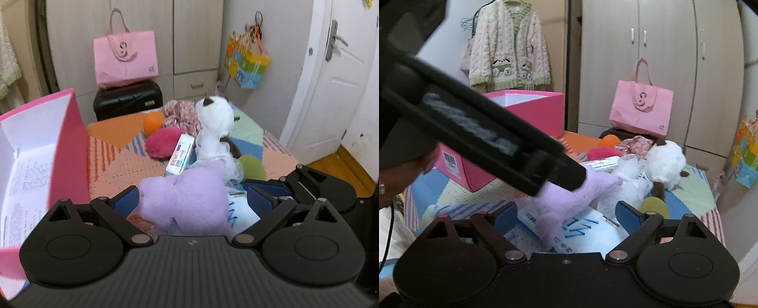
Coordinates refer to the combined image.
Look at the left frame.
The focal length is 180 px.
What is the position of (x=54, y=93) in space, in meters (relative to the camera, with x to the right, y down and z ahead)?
(-0.250, -0.095, 0.239)

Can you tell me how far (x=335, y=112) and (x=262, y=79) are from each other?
1.906 ft

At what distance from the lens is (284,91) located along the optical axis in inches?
27.82

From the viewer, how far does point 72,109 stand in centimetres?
23.2

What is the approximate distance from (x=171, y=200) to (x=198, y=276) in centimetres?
13.5

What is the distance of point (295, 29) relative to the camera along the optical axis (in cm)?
52.5

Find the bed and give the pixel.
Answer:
(114, 165)

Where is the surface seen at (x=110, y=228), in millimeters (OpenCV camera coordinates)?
(-36, 36, 66)

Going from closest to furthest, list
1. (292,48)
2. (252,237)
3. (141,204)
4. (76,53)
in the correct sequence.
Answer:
(252,237), (141,204), (292,48), (76,53)

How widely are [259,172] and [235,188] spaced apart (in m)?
0.041

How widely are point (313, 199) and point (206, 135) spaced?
0.540 feet

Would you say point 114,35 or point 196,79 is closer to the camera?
point 114,35

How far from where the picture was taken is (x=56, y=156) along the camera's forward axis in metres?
0.136

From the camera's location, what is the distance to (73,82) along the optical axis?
2.453ft

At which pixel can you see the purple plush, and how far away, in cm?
(187, 204), 16.9 cm

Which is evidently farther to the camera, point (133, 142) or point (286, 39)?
point (286, 39)

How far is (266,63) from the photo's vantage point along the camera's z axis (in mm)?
725

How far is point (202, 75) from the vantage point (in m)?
1.127

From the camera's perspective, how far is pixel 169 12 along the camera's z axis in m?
0.763
